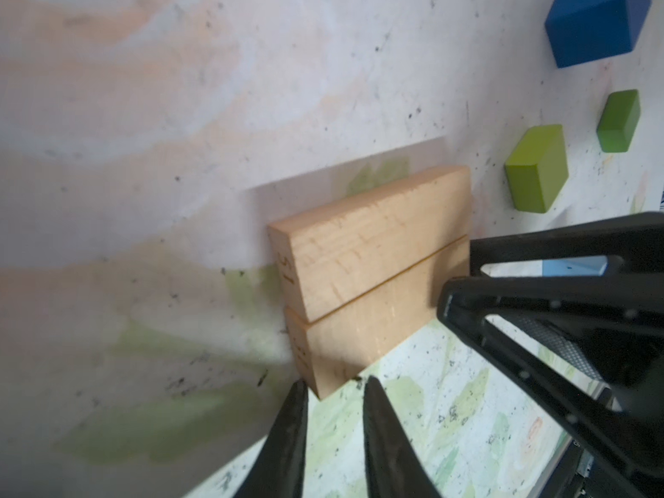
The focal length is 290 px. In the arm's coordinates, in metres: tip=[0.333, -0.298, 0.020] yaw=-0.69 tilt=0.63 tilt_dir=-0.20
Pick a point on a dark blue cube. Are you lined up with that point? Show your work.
Dark blue cube: pixel (592, 25)
Spot straight below the gripper: (320, 382)
Error right in the image ≈ 0.140 m
Error up in the image ≈ 0.134 m
Image right, in the arm's axes = (cos(yaw), sin(yaw)) = (cos(-0.69), sin(-0.69)) = (0.771, -0.637)
Image up, in the arm's axes = (-sin(yaw), cos(yaw)) = (0.637, 0.771)
Move = error right × image right + error up × image up = 0.140 × (0.771, -0.637) + 0.134 × (0.637, 0.771) = (0.193, 0.014) m
New position = tip + move = (0.333, -0.298) + (0.193, 0.014) = (0.526, -0.284) m
Length of the move = √(0.193² + 0.014²) = 0.194 m
Lined up (within 0.02 m)? 0.194 ≥ 0.02, so no
